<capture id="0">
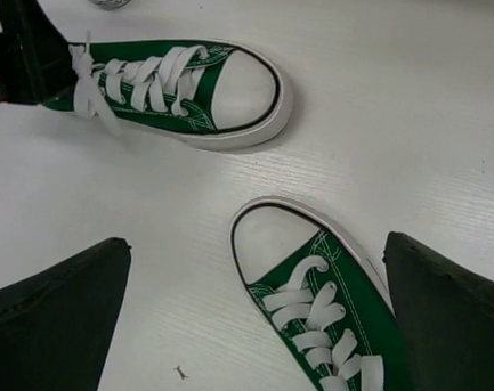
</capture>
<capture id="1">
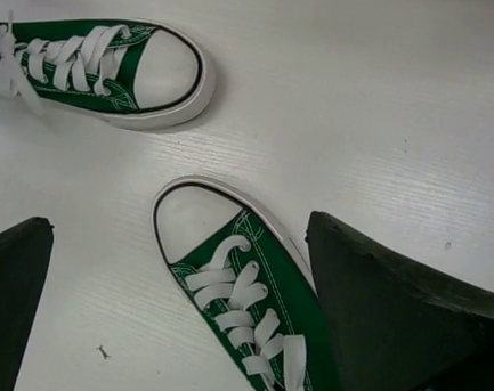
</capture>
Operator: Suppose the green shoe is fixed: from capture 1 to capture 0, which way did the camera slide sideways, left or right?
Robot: Left
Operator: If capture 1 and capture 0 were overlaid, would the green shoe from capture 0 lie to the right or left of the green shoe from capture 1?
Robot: Right
